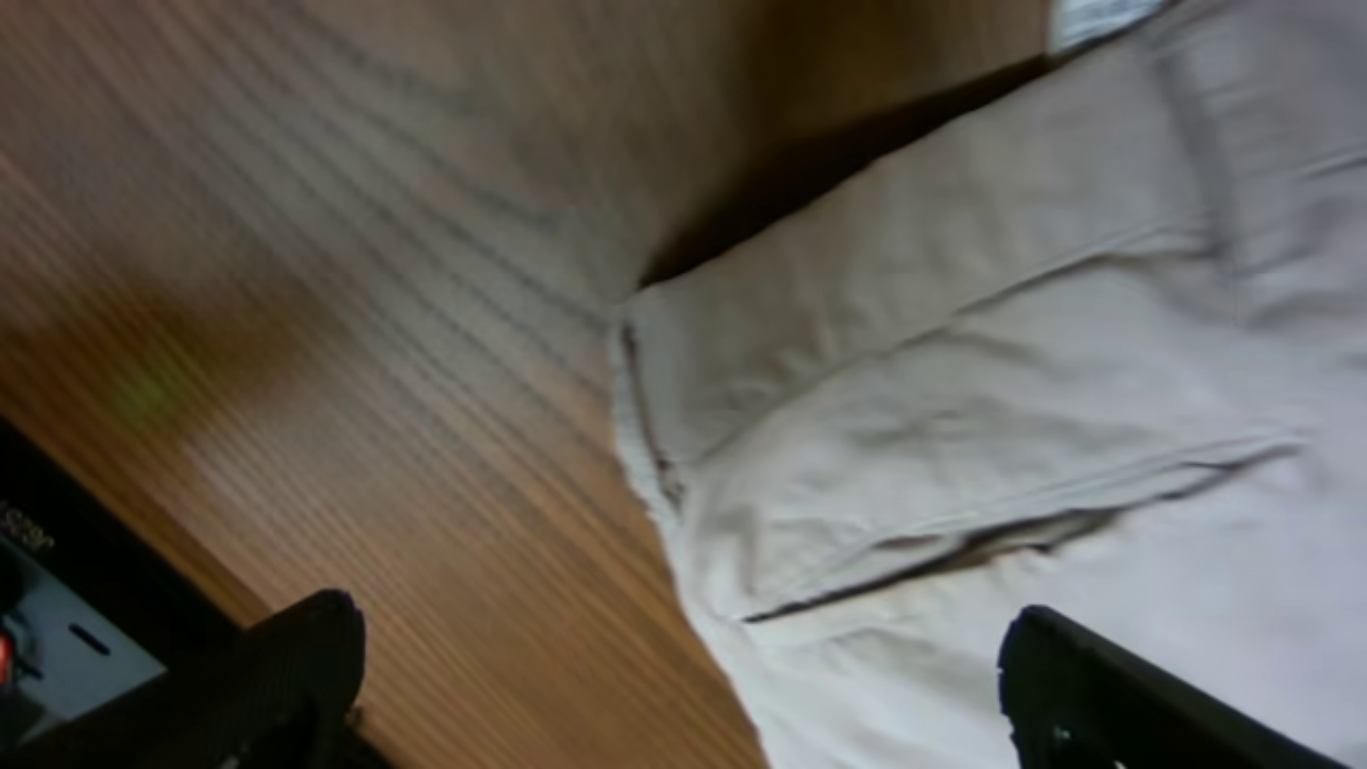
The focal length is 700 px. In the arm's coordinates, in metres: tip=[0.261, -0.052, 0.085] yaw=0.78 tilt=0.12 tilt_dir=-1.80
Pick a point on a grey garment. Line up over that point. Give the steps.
Grey garment: at (1004, 383)
Going straight down, the gripper lands at: (720, 350)
Error right in the image: about 0.070 m
Error up in the image: about -0.005 m
Image right, in the arm's axes = (cos(yaw), sin(yaw)) = (cos(0.78), sin(0.78)) = (0.711, 0.703)
Image up, in the arm's axes = (-sin(yaw), cos(yaw)) = (-0.703, 0.711)
Move = error right * image right + error up * image up = 0.070 * (0.711, 0.703) + (-0.005) * (-0.703, 0.711) = (0.053, 0.046) m
New position = tip + move = (0.261, -0.052) + (0.053, 0.046) = (0.314, -0.006) m
Distance to move = sqrt(0.053^2 + 0.046^2) = 0.070 m
Lined up already (within 0.02 m)? 0.070 >= 0.02, so no
